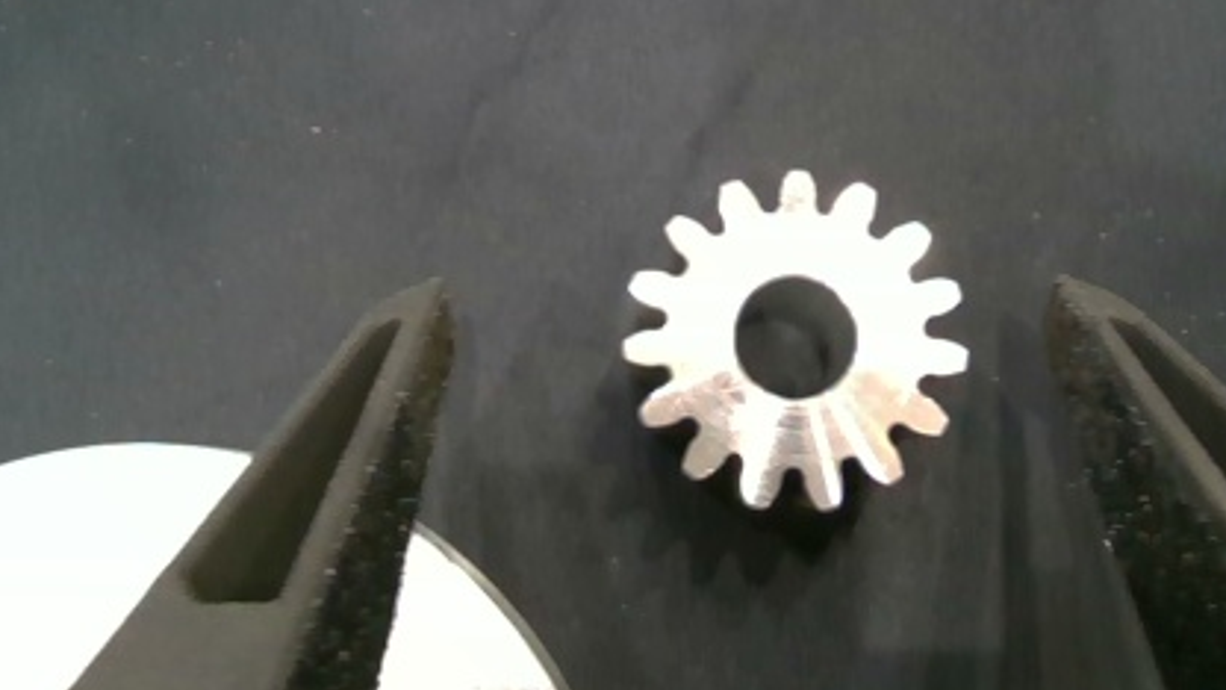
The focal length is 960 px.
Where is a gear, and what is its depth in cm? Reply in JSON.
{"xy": [794, 246], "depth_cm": 12.1}
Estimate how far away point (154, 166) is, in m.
0.146
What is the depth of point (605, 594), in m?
0.137
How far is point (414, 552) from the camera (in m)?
0.129
